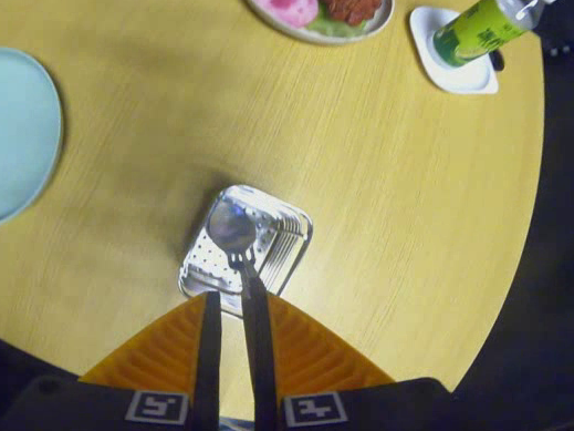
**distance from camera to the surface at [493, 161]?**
16.9 in.

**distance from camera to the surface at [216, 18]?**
13.6 in.

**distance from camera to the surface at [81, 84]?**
12.4 in.

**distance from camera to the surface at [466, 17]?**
12.2 in.

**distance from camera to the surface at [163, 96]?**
13.2 in.

